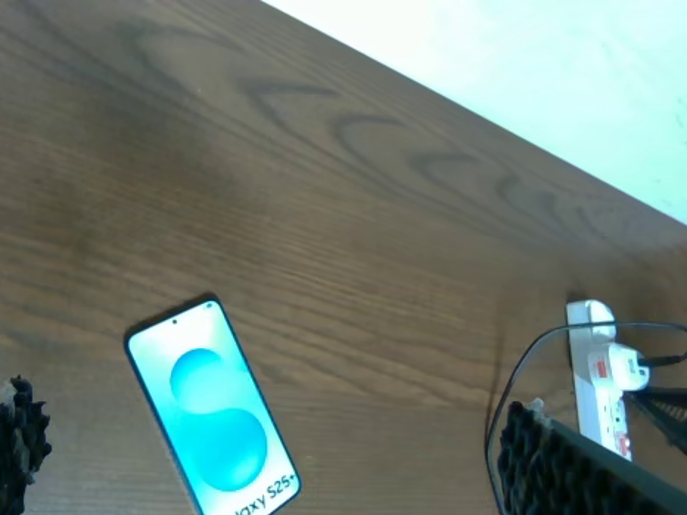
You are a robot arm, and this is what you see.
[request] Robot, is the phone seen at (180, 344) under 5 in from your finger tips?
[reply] No.
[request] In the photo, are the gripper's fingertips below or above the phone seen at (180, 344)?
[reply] Below.
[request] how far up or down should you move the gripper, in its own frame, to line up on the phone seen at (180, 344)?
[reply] 4.8 in down.
